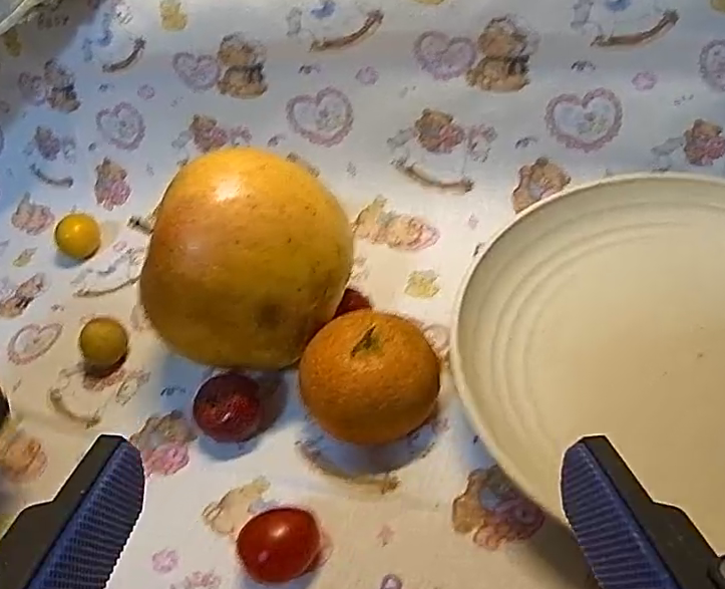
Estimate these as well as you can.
the spot at (x=630, y=247) depth estimate - 25.8 cm.
lens-to-spot at (x=242, y=325) distance - 20.6 cm.
measured depth of the spot at (x=671, y=36) - 22.6 cm.
farther from viewpoint the spot at (x=83, y=559) vs the spot at (x=593, y=334) - The spot at (x=593, y=334).
measured depth of the spot at (x=682, y=266) - 24.4 cm.
depth to the spot at (x=371, y=512) - 19.8 cm.
